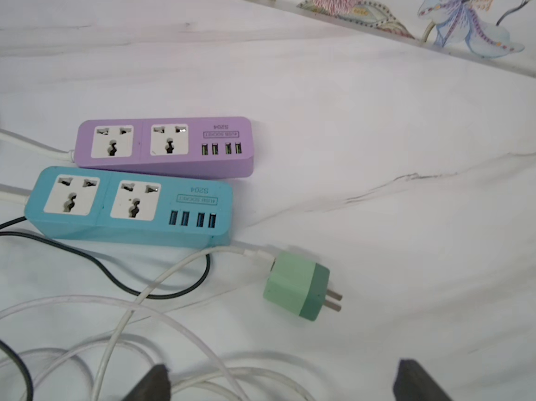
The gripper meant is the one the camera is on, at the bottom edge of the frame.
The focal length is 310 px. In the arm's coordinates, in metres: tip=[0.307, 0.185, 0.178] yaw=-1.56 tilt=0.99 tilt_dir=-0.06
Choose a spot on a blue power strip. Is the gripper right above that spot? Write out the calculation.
Blue power strip: pixel (84, 204)
Going straight down, the gripper lands at: (257, 395)
Offset right in the picture ≈ -0.147 m
Offset up in the picture ≈ 0.124 m
Picture right, in the arm's axes = (cos(yaw), sin(yaw)) = (cos(-1.56), sin(-1.56)) = (0.011, -1.000)
Picture up, in the arm's axes = (-sin(yaw), cos(yaw)) = (1.000, 0.011)
Move = offset right · picture right + offset up · picture up = -0.147 · (0.011, -1.000) + 0.124 · (1.000, 0.011) = (0.122, 0.148) m
Goal = tip + move = (0.307, 0.185) + (0.122, 0.148) = (0.429, 0.333) m
Length of the move = √(0.122² + 0.148²) = 0.192 m
Lined up (within 0.02 m)? 0.192 ≥ 0.02, so no
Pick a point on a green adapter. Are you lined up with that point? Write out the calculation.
Green adapter: pixel (297, 289)
Going straight down, the gripper lands at: (257, 395)
Offset right in the picture ≈ 0.028 m
Offset up in the picture ≈ 0.069 m
Picture right, in the arm's axes = (cos(yaw), sin(yaw)) = (cos(-1.56), sin(-1.56)) = (0.011, -1.000)
Picture up, in the arm's axes = (-sin(yaw), cos(yaw)) = (1.000, 0.011)
Move = offset right · picture right + offset up · picture up = 0.028 · (0.011, -1.000) + 0.069 · (1.000, 0.011) = (0.069, -0.027) m
Goal = tip + move = (0.307, 0.185) + (0.069, -0.027) = (0.376, 0.158) m
Length of the move = √(0.069² + (-0.027)²) = 0.074 m
Lined up (within 0.02 m)? 0.074 ≥ 0.02, so no
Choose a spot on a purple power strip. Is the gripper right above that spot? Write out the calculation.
Purple power strip: pixel (183, 146)
Going straight down, the gripper lands at: (257, 395)
Offset right in the picture ≈ -0.078 m
Offset up in the picture ≈ 0.186 m
Picture right, in the arm's axes = (cos(yaw), sin(yaw)) = (cos(-1.56), sin(-1.56)) = (0.011, -1.000)
Picture up, in the arm's axes = (-sin(yaw), cos(yaw)) = (1.000, 0.011)
Move = offset right · picture right + offset up · picture up = -0.078 · (0.011, -1.000) + 0.186 · (1.000, 0.011) = (0.185, 0.080) m
Goal = tip + move = (0.307, 0.185) + (0.185, 0.080) = (0.492, 0.265) m
Length of the move = √(0.185² + 0.080²) = 0.202 m
Lined up (within 0.02 m)? 0.202 ≥ 0.02, so no
